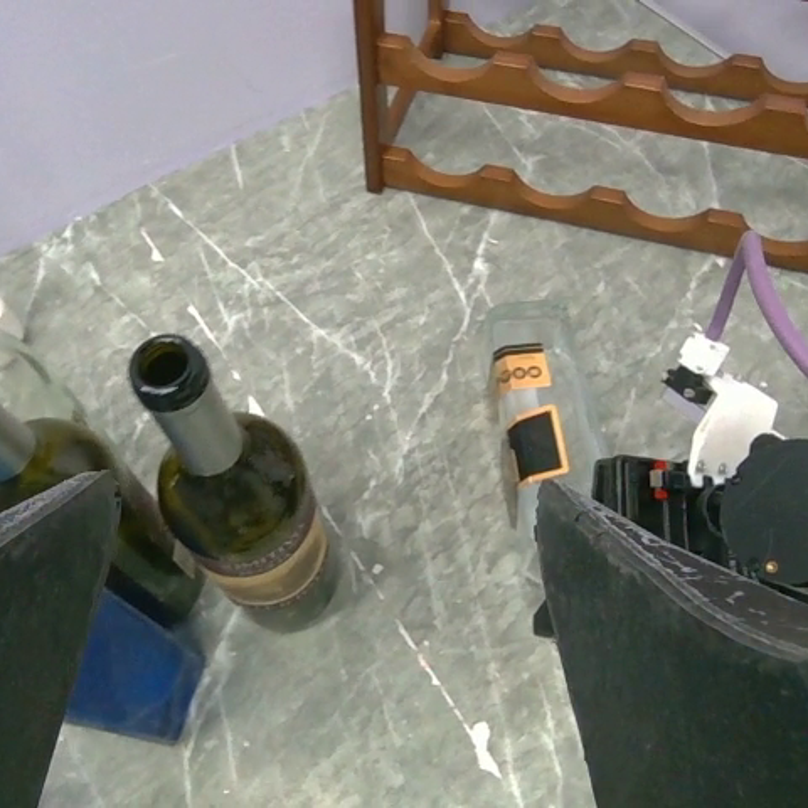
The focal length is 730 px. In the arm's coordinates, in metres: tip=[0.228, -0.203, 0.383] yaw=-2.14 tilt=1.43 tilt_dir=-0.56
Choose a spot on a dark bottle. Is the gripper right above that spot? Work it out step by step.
Dark bottle: at (234, 489)
Spot straight below the gripper: (372, 733)
Gap right in the picture ~ -0.056 m
Gap up in the picture ~ 0.077 m
Picture right, in the arm's axes = (cos(yaw), sin(yaw)) = (cos(-2.14), sin(-2.14)) = (-0.539, -0.842)
Picture up, in the arm's axes = (-sin(yaw), cos(yaw)) = (0.842, -0.539)
Move = gap right * picture right + gap up * picture up = -0.056 * (-0.539, -0.842) + 0.077 * (0.842, -0.539) = (0.095, 0.006) m
Goal = tip + move = (0.228, -0.203) + (0.095, 0.006) = (0.323, -0.197) m
Distance to move = sqrt(0.095**2 + 0.006**2) = 0.095 m
Lined up (within 0.02 m)? 0.095 >= 0.02, so no
